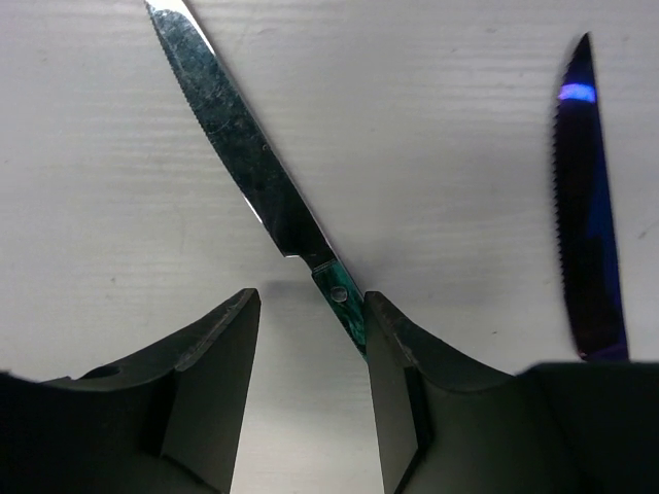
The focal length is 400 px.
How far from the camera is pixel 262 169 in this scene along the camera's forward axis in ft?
0.451

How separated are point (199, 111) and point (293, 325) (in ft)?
0.284

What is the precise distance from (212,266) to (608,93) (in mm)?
145

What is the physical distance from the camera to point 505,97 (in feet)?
0.413

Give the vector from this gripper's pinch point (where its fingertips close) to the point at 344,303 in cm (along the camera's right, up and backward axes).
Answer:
(1.3, -0.2, -0.6)

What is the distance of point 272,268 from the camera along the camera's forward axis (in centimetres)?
15.3

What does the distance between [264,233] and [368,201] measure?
0.129ft

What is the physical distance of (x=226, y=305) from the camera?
12.5 cm

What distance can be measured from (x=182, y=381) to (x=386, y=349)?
0.047 m

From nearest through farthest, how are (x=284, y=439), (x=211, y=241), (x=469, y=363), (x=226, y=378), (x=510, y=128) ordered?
(x=469, y=363) < (x=226, y=378) < (x=510, y=128) < (x=211, y=241) < (x=284, y=439)

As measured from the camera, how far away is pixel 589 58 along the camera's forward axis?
0.393 ft

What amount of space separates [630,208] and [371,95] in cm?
9.8

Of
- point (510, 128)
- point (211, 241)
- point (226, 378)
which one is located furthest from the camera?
point (211, 241)

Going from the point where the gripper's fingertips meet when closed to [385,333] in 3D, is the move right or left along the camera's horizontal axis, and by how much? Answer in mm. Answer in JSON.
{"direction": "right", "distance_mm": 20}

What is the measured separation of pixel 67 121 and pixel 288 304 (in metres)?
0.101

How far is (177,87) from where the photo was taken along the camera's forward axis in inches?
5.11

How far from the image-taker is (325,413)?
0.178m

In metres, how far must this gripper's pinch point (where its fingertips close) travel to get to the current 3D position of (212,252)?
0.041

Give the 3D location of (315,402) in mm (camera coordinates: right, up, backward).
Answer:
(-4, -66, -177)

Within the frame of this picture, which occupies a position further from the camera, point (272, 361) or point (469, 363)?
point (272, 361)

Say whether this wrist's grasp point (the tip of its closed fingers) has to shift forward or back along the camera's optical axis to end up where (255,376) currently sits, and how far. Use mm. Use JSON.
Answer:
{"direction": "forward", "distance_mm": 23}

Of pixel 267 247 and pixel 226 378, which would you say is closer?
pixel 226 378

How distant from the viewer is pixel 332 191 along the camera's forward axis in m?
0.140

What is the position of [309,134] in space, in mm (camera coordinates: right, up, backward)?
(-5, 40, -133)

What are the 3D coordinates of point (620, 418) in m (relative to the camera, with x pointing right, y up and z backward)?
(0.023, -0.013, -0.031)

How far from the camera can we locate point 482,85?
125mm

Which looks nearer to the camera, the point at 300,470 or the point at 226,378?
the point at 226,378
